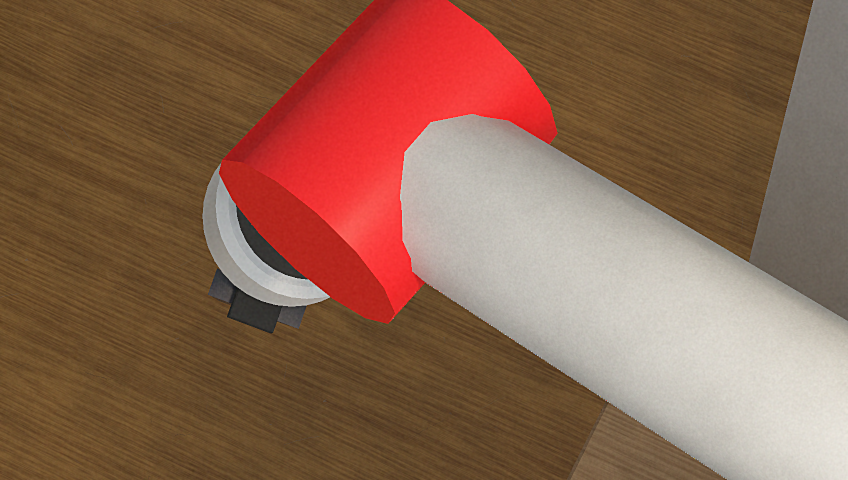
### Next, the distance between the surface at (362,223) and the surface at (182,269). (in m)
1.40

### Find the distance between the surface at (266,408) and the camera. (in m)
2.15

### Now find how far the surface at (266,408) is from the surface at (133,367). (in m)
0.13

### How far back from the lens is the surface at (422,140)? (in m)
0.83

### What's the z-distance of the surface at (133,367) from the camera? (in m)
2.17

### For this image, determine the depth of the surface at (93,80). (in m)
2.28

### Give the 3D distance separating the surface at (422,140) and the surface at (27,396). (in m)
1.39

